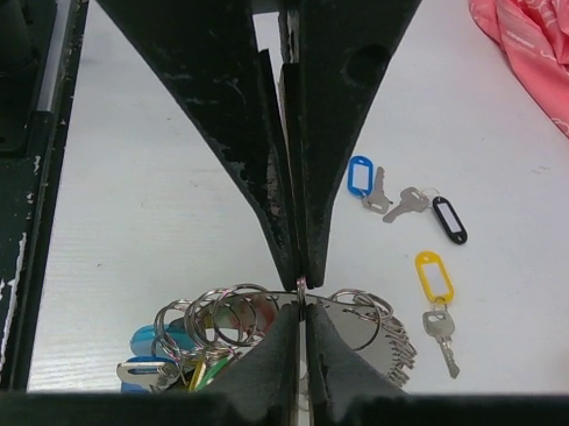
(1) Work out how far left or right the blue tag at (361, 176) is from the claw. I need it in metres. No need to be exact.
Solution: Right 0.05 metres
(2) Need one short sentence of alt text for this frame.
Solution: A black gripper reaches down over a white table with keys on colored tags.
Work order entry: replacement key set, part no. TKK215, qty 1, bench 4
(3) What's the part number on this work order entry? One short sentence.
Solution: The part number is TKK215.
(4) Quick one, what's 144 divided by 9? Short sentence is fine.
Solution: 144 divided by 9 is 16.
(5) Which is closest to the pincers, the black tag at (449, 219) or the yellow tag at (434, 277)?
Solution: The yellow tag
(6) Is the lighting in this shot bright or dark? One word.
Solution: Bright
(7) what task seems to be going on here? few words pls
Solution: Picking up and sorting tagged keys
